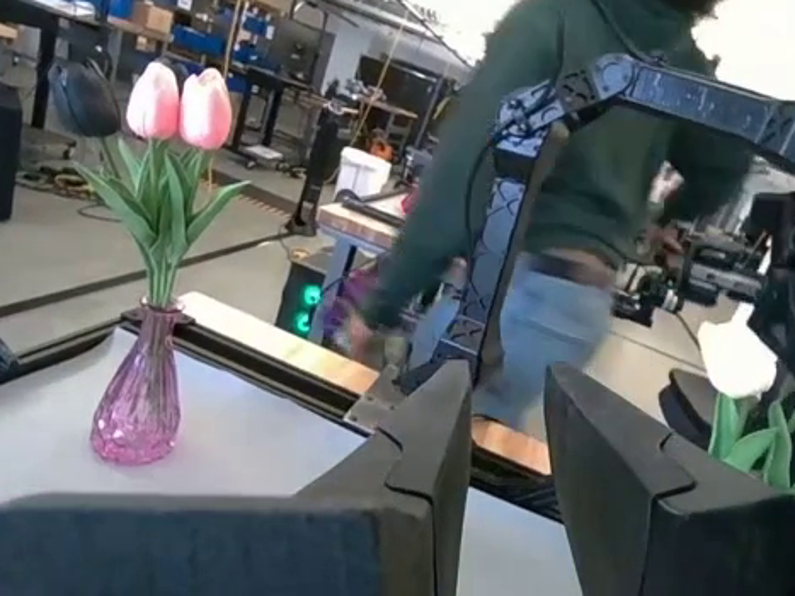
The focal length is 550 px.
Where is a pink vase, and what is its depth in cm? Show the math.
Location: (137, 419)
Opposite edges: (130, 463), (152, 308)
Size in pixels = √((152 - 130)² + (463 - 308)²) = 157 px
True size ≈ 13.8 cm
Depth = focal length × true size / size in pixels = 550 × 13.8 / 157 = 48.3 cm
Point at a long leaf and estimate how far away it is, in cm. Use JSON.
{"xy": [200, 222], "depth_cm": 40.4}
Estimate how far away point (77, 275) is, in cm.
255.3
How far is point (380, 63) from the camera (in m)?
4.859
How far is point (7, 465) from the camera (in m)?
0.428
